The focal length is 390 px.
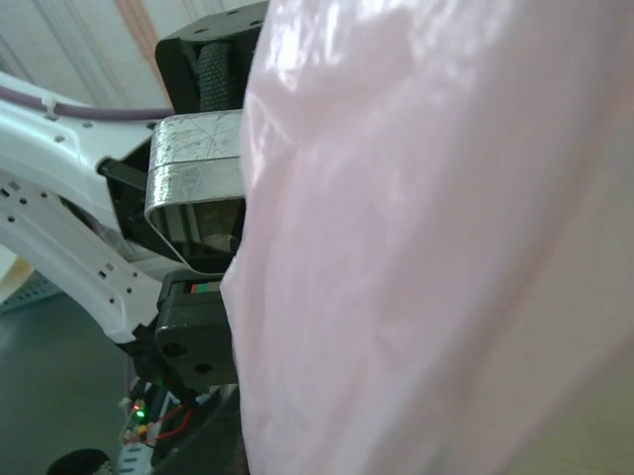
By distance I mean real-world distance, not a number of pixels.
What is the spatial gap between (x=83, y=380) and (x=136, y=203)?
0.476 meters

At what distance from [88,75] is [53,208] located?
1.103 feet

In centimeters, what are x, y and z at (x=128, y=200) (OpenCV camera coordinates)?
(-10.7, -2.0, 22.4)

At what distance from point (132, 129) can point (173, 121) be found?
0.186 metres

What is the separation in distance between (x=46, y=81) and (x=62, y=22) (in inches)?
3.87

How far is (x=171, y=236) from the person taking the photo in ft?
0.278

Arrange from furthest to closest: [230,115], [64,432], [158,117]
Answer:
[64,432] > [158,117] > [230,115]

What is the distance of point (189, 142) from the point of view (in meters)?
0.079

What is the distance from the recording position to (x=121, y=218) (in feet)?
0.775

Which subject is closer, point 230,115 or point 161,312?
point 230,115

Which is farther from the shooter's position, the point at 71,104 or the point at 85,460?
the point at 85,460

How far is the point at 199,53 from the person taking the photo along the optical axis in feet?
0.497

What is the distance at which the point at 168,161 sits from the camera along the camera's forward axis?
78 mm

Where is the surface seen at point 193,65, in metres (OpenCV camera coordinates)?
(-0.050, -0.070, 0.160)

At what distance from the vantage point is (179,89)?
0.174m

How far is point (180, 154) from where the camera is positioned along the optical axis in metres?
0.078

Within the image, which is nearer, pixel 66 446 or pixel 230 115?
pixel 230 115

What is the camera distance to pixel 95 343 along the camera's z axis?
62.0 cm

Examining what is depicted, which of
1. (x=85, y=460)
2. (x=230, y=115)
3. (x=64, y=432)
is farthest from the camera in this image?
(x=64, y=432)

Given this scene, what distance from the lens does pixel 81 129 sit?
0.775 ft

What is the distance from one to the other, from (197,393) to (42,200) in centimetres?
27.7

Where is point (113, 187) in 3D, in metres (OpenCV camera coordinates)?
(-0.115, -0.027, 0.222)

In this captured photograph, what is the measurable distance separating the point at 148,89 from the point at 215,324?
0.576 m
